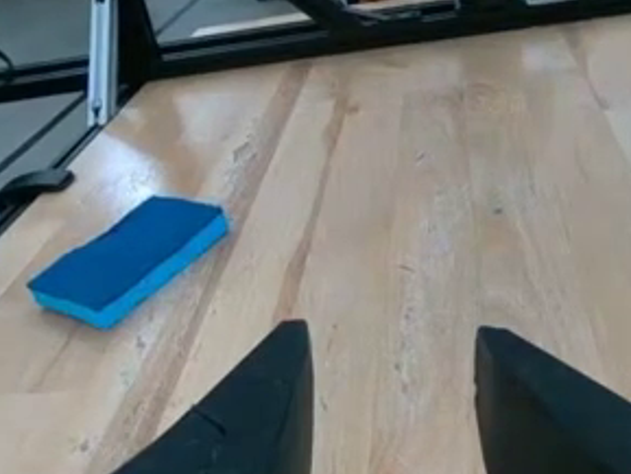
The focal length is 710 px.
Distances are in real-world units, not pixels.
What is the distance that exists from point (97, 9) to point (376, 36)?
275 millimetres

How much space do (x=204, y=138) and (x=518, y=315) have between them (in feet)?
1.12

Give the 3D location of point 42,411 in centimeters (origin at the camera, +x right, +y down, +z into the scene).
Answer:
(-12.8, 8.2, 33.3)

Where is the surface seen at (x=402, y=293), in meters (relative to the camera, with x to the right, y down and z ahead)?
(0.044, 0.028, 0.355)

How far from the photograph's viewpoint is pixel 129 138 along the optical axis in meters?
0.62

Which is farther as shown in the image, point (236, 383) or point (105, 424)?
point (105, 424)

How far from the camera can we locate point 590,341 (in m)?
0.30

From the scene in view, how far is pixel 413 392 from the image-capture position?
297mm

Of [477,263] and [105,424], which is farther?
[477,263]

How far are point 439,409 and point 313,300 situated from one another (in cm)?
10.3

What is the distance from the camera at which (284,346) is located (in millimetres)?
97

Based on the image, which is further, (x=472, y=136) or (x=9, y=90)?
(x=9, y=90)

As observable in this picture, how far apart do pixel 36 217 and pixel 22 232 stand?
0.068 feet

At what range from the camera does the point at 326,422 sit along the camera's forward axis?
0.29 m

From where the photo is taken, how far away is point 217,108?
0.64 meters

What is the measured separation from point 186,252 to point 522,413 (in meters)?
0.35

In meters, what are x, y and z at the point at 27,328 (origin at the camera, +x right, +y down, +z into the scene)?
(-0.160, 0.051, 0.395)

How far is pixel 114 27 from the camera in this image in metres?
0.69

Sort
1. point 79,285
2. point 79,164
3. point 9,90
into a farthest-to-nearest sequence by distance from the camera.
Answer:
1. point 9,90
2. point 79,164
3. point 79,285

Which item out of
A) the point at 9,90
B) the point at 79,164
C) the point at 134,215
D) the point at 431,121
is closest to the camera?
the point at 134,215

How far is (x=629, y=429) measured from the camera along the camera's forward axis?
0.233 feet

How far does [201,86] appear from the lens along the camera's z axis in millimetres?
707

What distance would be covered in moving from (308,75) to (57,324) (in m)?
0.37
